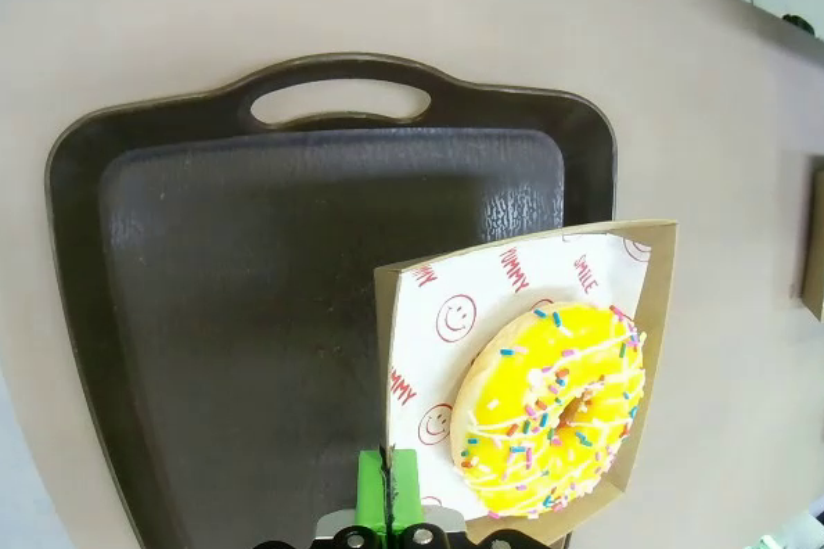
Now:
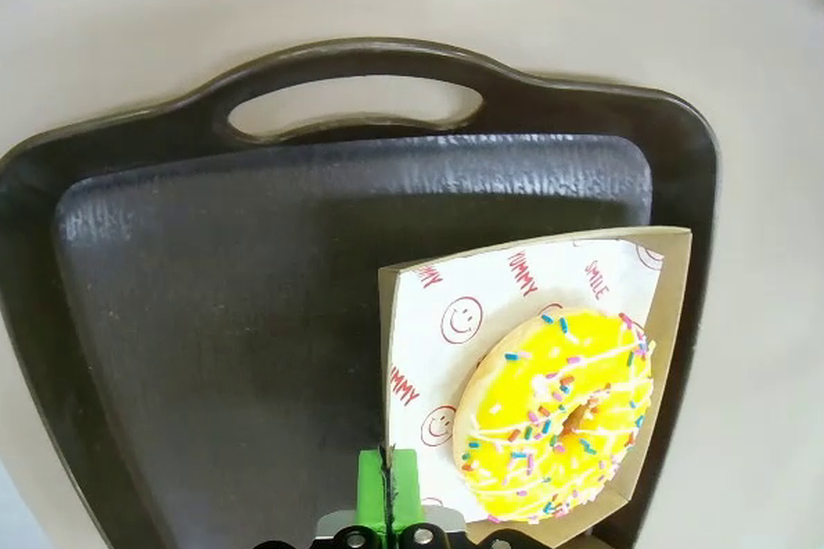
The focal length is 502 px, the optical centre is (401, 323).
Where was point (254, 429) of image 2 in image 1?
[250, 364]
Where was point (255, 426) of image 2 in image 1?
[252, 361]
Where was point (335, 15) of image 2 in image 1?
[327, 40]
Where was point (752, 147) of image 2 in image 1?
[653, 139]
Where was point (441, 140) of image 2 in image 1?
[401, 131]
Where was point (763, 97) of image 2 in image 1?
[662, 99]
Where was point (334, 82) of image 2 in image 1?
[325, 87]
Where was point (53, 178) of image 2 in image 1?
[107, 146]
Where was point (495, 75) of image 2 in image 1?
[440, 80]
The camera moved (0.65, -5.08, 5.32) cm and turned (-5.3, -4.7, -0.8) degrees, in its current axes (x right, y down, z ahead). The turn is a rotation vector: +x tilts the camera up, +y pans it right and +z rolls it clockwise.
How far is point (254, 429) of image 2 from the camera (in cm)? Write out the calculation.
In image 1: (250, 364)
Lens distortion: small
Without the rotation = (250, 364) rotated by (5.3, 4.7, 0.8) degrees = (294, 315)
Shift in y = 315 - 429 = -114 px
Pixels from centre = 315 - 323 = -8 px
Depth = (focal length * move down - pixels from centre * move ahead) / shift = (502 * (-5.08) - (-8) * 5.32) / (-114) = (-2550.16 - (-42.56)) / (-114) = -2507.6 / (-114) = 22.0 cm
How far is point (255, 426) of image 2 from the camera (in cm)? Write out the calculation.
In image 1: (252, 361)
Lens distortion: small
Without the rotation = (252, 361) rotated by (5.3, 4.7, 0.8) degrees = (296, 312)
Shift in y = 312 - 426 = -114 px
Pixels from centre = 312 - 323 = -11 px
Depth = (focal length * move down - pixels from centre * move ahead) / shift = (502 * (-5.08) - (-11) * 5.32) / (-114) = (-2550.16 - (-58.52)) / (-114) = -2491.64 / (-114) = 21.9 cm
